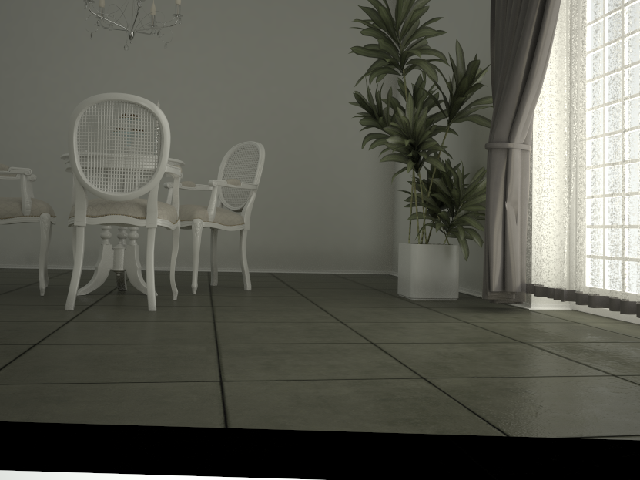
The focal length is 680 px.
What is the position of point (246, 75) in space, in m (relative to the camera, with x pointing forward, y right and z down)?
(6.66, -0.73, -1.63)

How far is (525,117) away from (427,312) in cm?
119

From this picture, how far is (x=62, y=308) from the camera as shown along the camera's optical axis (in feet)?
11.3

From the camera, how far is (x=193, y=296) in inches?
166

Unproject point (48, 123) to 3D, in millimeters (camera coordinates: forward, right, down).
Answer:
(6363, -2532, -1088)

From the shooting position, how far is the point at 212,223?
4.44 metres

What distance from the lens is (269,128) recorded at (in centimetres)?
671

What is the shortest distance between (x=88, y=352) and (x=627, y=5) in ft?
8.62

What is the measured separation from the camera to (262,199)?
6.71 metres

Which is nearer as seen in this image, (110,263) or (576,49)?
(576,49)

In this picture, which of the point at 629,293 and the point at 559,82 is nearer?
the point at 629,293

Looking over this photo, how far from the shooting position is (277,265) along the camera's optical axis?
6.75 meters

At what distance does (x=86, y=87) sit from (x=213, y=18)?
1.38 m

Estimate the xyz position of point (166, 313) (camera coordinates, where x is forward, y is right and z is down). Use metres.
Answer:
(3.37, -0.74, 0.35)

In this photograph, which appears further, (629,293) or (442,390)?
(629,293)

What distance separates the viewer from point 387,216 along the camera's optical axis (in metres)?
6.93

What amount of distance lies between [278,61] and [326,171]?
120cm

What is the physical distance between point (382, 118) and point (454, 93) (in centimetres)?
48

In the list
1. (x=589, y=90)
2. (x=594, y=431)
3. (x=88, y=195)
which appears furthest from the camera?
(x=88, y=195)

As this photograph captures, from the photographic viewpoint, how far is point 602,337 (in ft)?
9.56

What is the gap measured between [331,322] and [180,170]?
1.18 meters

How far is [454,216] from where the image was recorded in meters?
4.42

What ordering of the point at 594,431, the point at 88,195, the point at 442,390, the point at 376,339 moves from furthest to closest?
the point at 88,195
the point at 376,339
the point at 442,390
the point at 594,431
